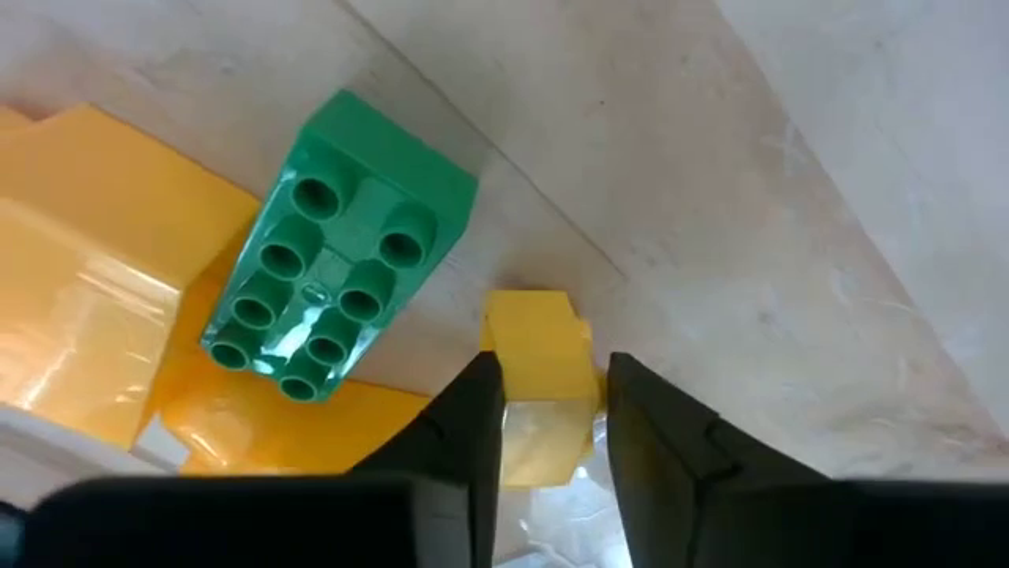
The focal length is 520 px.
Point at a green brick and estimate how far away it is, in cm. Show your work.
Position in the image: (363, 220)
Edges: (260, 211), (401, 309)
Apparent span = √((401 - 260)² + (309 - 211)²) = 172 px
True span ≈ 3.1 cm
Depth = focal length · true span / apparent span = 520 · 3.1 / 172 = 9.4 cm
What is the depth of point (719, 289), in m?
0.12
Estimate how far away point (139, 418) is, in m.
0.11
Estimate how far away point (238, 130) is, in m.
0.10
